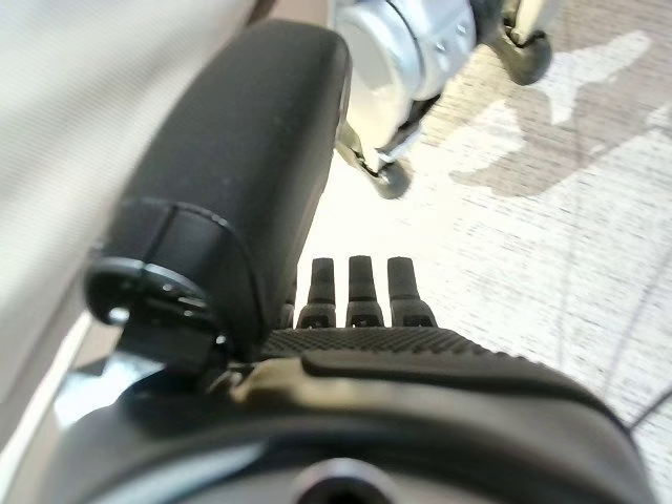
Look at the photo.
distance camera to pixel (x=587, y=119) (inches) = 19.1
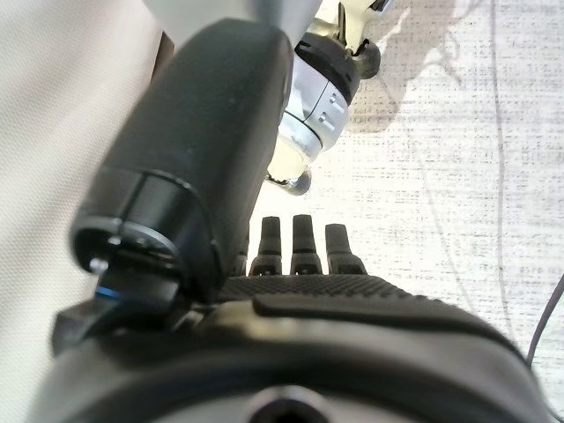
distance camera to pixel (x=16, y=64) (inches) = 9.5
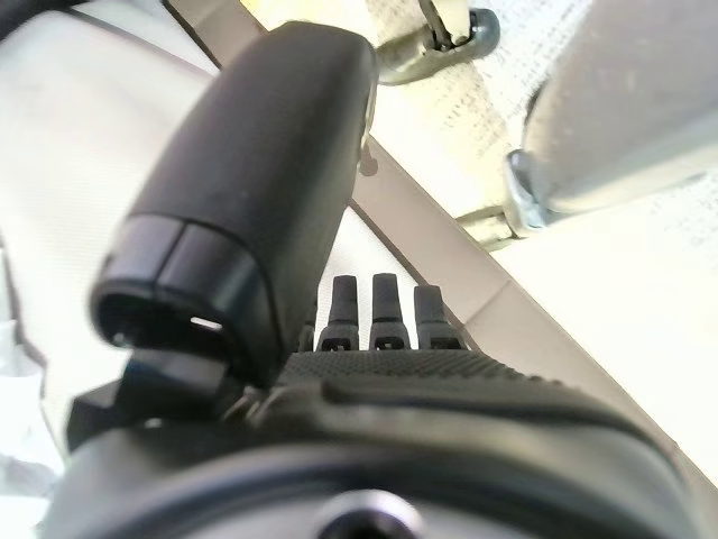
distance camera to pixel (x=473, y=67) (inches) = 20.4
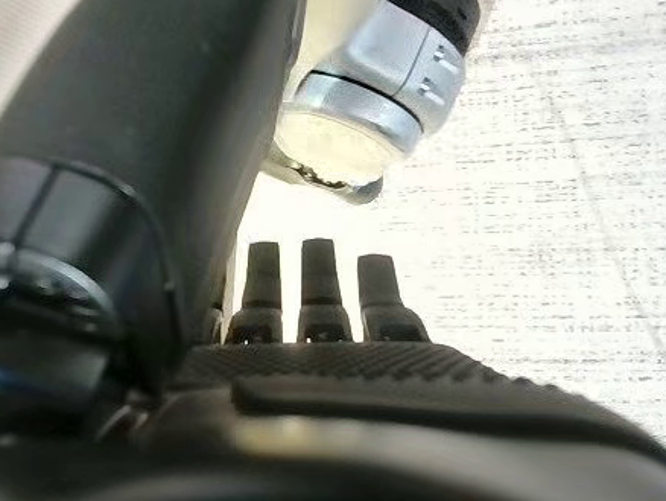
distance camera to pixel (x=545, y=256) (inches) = 23.4
